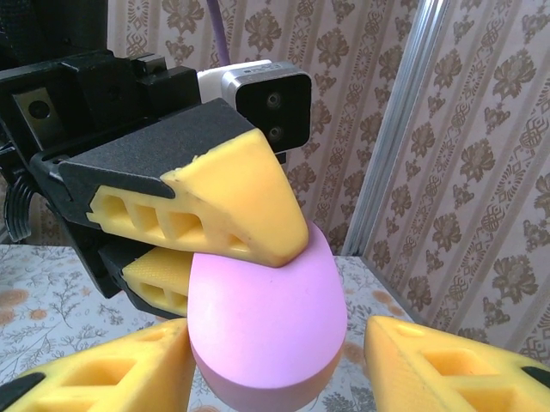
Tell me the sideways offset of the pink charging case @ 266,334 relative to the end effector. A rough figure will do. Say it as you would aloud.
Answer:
Left by four millimetres.
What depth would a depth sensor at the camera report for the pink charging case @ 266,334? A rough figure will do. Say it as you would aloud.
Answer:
Seventy-six millimetres.
